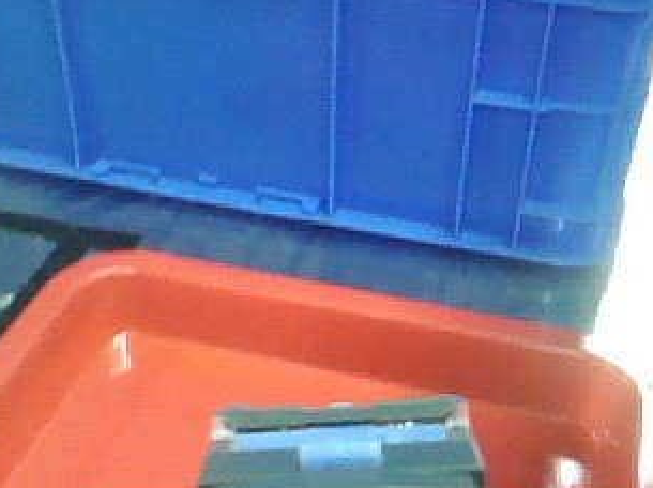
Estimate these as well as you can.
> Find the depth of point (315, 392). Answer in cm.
Somewhere near 44.2 cm.
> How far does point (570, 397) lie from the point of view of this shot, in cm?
Depth: 42.6 cm.
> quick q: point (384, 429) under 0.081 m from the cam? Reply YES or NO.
NO
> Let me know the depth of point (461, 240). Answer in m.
About 0.521 m from the camera.
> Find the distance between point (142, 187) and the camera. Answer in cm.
Point (142, 187) sits about 56.1 cm away.
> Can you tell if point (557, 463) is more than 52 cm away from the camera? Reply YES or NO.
NO
